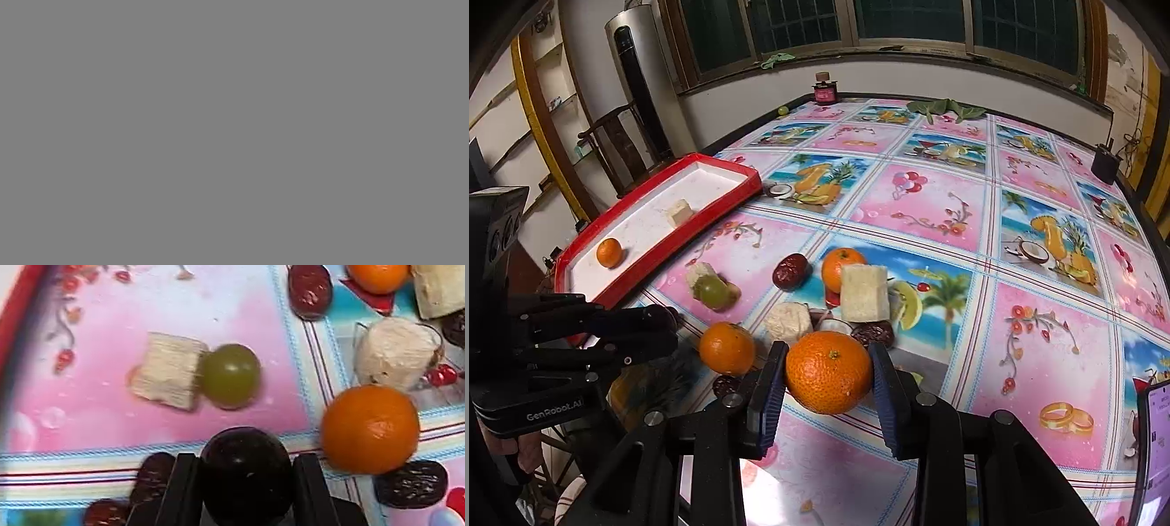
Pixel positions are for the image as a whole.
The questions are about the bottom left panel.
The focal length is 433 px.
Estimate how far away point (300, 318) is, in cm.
20.3
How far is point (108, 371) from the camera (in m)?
0.179
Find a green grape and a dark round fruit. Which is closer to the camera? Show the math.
Green grape: at (230, 373), depth ~ 15.8 cm
Dark round fruit: at (248, 481), depth ~ 10.9 cm
Depths: 10.9 < 15.8
Answer: dark round fruit
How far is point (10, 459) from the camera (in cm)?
15.2
